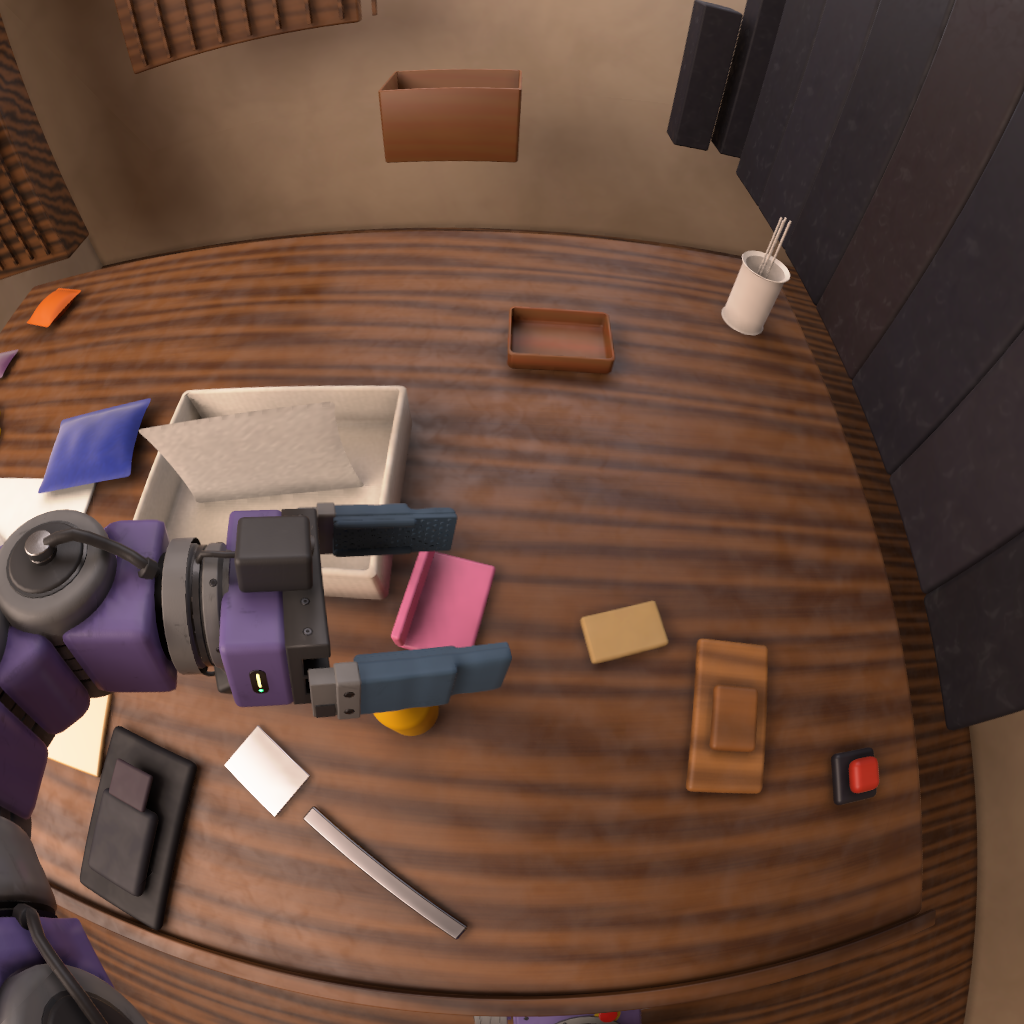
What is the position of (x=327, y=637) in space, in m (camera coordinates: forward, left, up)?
(0.218, 0.080, -0.055)

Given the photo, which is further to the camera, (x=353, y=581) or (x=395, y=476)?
(x=395, y=476)

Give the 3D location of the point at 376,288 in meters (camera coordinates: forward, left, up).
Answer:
(0.924, 0.255, 0.421)

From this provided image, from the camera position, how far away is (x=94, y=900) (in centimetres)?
40.7

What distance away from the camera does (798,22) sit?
76.1cm

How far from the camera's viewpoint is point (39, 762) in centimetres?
16.6

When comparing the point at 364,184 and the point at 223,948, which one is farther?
the point at 364,184

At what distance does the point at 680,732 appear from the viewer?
22.56 inches

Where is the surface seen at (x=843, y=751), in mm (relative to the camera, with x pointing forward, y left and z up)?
(555, -434, -313)

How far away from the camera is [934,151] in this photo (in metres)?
0.518

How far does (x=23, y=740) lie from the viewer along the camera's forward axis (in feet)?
0.510

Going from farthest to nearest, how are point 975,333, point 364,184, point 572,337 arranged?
point 364,184, point 572,337, point 975,333

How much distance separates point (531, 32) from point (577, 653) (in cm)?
213.9

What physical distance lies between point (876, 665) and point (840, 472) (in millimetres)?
323

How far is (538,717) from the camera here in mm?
579

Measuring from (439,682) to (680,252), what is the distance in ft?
3.610

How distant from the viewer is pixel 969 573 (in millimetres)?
555

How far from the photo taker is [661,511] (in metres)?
0.715

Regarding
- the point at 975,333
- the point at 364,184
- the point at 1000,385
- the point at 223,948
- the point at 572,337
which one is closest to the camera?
the point at 223,948

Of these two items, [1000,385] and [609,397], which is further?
[609,397]

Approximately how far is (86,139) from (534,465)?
2.843 meters

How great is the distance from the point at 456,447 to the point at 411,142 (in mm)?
981

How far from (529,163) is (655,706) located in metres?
2.230
